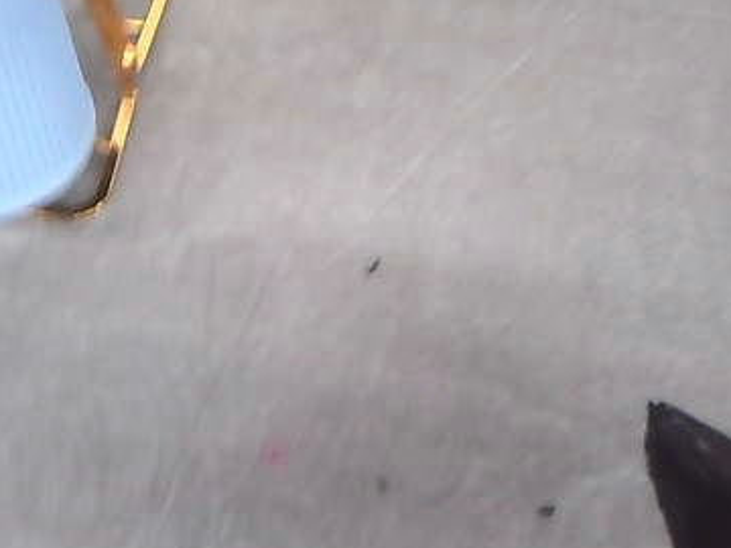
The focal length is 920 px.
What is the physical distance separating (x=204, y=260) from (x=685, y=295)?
0.18 metres

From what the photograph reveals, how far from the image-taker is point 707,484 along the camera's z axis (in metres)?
0.10

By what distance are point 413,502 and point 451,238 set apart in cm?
10.0

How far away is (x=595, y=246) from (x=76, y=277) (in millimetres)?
196

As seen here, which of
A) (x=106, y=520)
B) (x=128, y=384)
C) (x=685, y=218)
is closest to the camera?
(x=106, y=520)

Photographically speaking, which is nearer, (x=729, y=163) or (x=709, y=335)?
(x=709, y=335)

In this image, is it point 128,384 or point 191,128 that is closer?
point 128,384

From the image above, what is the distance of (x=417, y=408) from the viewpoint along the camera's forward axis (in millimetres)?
321

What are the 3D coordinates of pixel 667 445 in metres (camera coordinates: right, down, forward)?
(0.036, 0.020, 0.114)

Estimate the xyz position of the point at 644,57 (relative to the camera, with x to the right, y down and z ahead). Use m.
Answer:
(0.117, -0.091, 0.391)

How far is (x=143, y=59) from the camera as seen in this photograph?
1.266 ft

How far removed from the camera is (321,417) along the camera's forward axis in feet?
1.05

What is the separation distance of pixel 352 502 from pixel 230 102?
0.565 ft

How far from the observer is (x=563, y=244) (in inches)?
13.82

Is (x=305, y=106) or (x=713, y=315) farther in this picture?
(x=305, y=106)

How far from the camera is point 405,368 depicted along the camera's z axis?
32.8cm

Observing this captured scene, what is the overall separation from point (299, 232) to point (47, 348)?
10.2cm

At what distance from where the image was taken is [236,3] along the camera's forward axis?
1.328 feet

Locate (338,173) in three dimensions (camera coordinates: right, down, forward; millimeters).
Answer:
(-11, -40, 365)

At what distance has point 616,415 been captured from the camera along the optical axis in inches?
12.66

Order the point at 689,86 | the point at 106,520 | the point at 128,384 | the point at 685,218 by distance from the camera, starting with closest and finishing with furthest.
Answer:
the point at 106,520, the point at 128,384, the point at 685,218, the point at 689,86

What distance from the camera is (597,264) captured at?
13.67 inches
